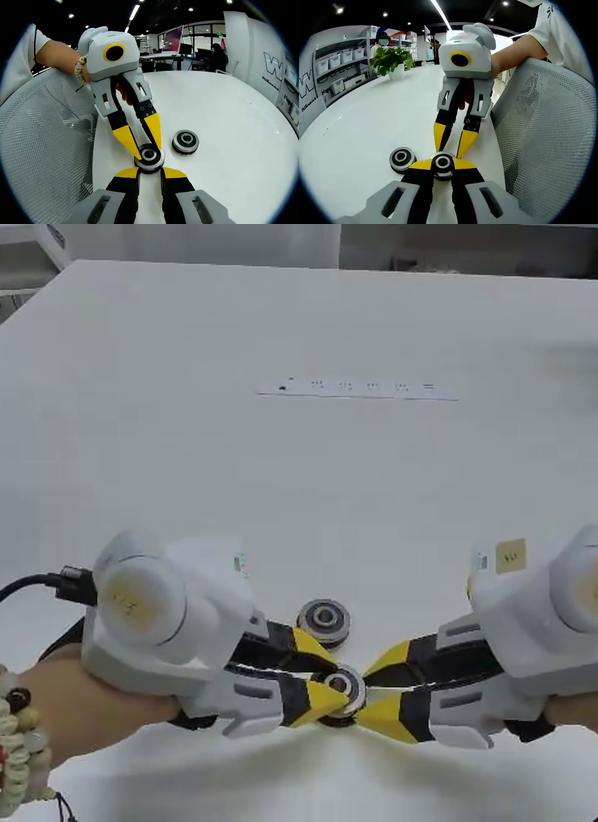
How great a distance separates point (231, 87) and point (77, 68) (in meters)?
0.631

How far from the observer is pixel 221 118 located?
0.198 meters

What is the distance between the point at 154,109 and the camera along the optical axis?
132 mm

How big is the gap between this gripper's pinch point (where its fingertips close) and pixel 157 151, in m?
0.017

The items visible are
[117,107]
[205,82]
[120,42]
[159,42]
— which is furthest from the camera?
[159,42]

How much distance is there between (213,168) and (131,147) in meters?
0.126

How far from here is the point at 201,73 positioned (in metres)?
0.557

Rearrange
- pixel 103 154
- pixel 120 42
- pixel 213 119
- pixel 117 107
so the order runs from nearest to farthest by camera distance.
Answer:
pixel 120 42, pixel 117 107, pixel 103 154, pixel 213 119

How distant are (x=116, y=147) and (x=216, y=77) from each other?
68.3cm

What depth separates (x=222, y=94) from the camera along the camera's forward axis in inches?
11.84

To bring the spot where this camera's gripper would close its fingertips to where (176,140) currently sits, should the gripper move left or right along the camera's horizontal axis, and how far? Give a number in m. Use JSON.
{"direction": "right", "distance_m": 0.033}

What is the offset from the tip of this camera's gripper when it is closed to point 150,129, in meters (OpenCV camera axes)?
(-0.004, -0.047, 0.001)

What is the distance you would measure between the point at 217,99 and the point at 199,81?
0.563ft

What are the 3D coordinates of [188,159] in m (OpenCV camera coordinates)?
(0.057, 0.064, 0.133)

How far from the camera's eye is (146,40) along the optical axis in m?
3.288

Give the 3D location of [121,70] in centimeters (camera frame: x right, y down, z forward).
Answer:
(-4.2, -6.7, 12.3)

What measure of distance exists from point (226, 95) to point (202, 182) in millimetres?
343

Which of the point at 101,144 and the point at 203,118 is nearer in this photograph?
the point at 101,144

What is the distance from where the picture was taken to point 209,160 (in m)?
0.126

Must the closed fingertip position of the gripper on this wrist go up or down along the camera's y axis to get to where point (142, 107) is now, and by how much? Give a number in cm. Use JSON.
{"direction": "up", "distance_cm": 7.6}

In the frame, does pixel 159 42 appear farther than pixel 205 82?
Yes

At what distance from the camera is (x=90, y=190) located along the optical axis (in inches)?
4.06

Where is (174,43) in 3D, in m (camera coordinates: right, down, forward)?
(0.158, -0.494, 0.509)

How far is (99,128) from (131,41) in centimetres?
18.1

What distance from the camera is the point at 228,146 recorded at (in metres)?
0.137

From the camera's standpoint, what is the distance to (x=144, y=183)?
0.111m

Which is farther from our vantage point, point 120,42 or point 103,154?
point 103,154
